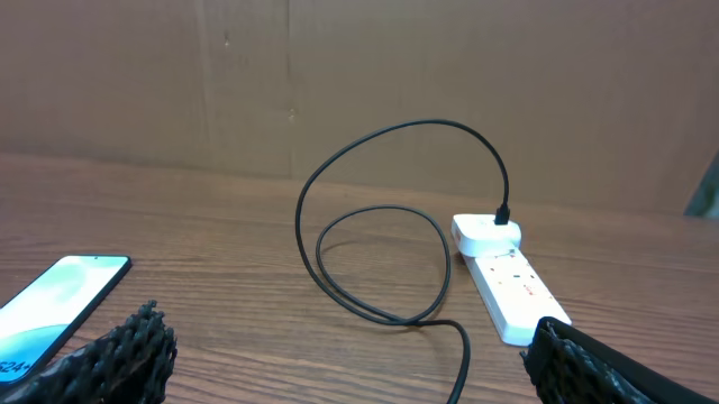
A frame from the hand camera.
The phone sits 0.363 meters from the gripper's fingertips.
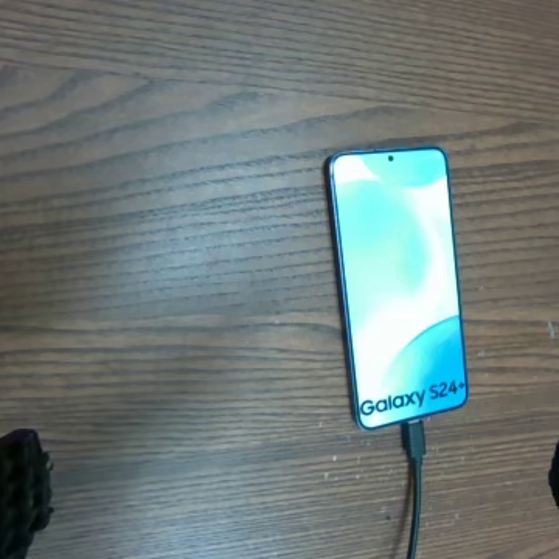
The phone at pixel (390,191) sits 0.212 meters from the gripper's fingertips.
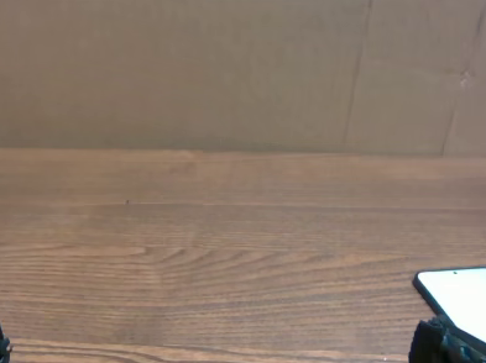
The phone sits 0.324 meters from the gripper's fingertips.
